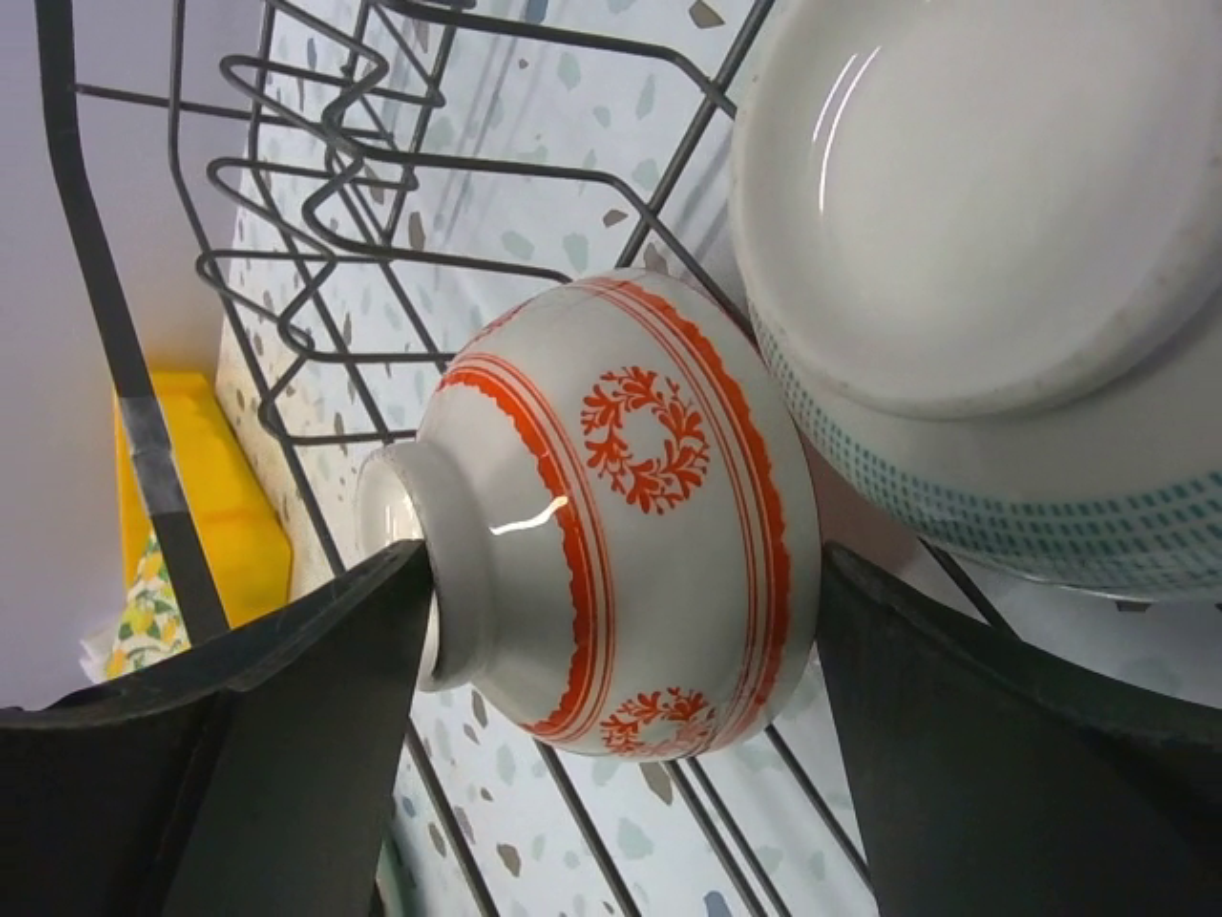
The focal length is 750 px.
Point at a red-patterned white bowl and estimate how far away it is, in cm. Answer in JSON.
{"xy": [631, 554], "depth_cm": 11.7}
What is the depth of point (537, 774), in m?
0.302
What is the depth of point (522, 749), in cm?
30.8
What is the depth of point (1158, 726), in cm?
5.8
